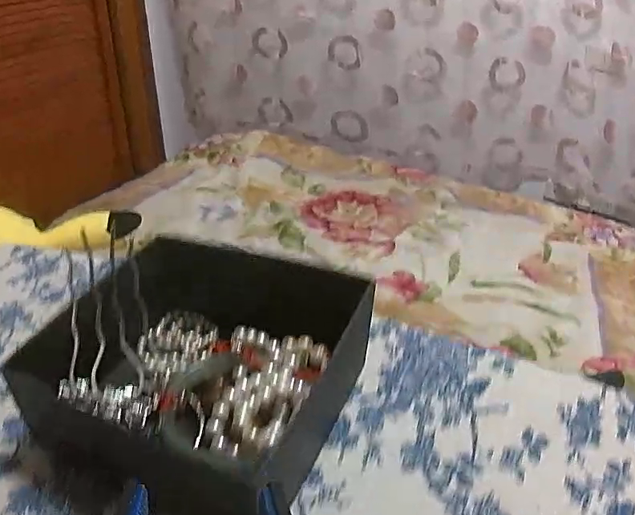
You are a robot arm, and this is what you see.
Let me know the depth of the surface at (228, 146).
[a] 2.47 meters
[b] 1.38 meters
[c] 0.77 meters
[b]
Looking at this photo, would you say the surface at (178, 268) is nearer to the camera than the surface at (241, 46)?
[a] No
[b] Yes
[b]
Find the depth of the surface at (13, 260).
[a] 1.55 meters
[b] 0.60 meters
[c] 0.37 meters
[d] 0.97 meters
[c]
